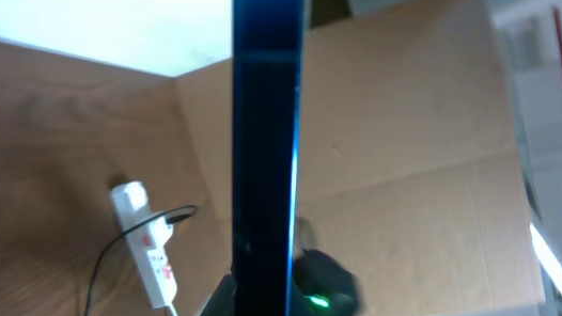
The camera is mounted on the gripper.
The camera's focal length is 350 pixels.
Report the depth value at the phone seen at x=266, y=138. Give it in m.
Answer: The phone seen at x=266, y=138 has a depth from the camera of 0.055 m.
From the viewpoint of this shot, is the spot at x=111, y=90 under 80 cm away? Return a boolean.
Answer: true
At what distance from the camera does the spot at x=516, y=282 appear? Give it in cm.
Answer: From the viewpoint of this photo, the spot at x=516, y=282 is 89.9 cm away.
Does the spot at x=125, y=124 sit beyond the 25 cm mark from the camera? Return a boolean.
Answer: true
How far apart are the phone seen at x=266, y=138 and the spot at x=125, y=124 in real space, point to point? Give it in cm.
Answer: Between the phone seen at x=266, y=138 and the spot at x=125, y=124, the distance is 63.3 cm.
